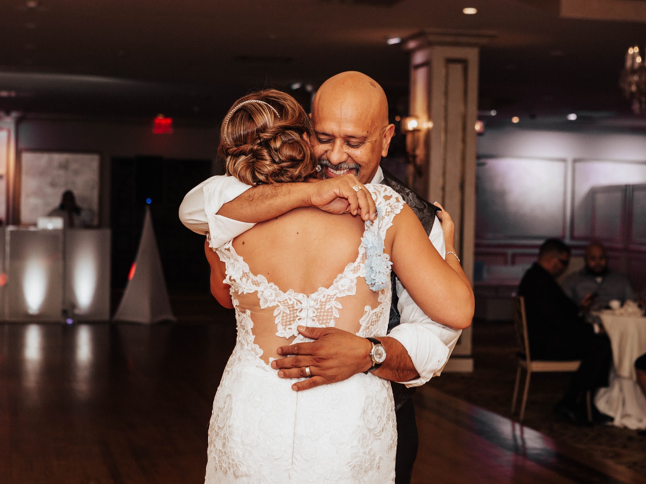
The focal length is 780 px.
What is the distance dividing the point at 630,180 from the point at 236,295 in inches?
576

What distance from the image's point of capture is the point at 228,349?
8.14 m

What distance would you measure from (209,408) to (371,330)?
4100 mm

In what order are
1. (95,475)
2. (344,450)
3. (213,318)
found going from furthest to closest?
(213,318)
(95,475)
(344,450)

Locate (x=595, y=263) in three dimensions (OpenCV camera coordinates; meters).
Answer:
(2.56, 0.21, 7.36)

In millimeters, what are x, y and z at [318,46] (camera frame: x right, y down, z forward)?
(-44, -1944, 7762)

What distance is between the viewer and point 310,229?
1569 millimetres

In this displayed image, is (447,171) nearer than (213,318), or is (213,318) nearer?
(447,171)

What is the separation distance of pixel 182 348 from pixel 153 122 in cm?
790

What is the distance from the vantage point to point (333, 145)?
1738 millimetres

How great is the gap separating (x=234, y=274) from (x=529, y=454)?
11.5 feet

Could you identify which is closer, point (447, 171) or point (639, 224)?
point (447, 171)

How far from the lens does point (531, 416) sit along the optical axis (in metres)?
5.79

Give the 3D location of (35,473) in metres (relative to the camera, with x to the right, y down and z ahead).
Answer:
(-1.48, 1.19, 4.02)

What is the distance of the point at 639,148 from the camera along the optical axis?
1495 centimetres

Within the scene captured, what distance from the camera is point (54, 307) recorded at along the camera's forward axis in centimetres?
1005

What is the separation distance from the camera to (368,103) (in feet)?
5.65

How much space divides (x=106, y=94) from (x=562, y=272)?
8324mm

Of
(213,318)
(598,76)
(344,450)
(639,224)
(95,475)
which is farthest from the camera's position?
(639,224)

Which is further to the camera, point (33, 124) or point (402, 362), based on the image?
point (33, 124)

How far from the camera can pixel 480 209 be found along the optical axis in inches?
562

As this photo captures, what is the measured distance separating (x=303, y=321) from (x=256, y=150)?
0.36 m

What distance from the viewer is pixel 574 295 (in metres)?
7.41
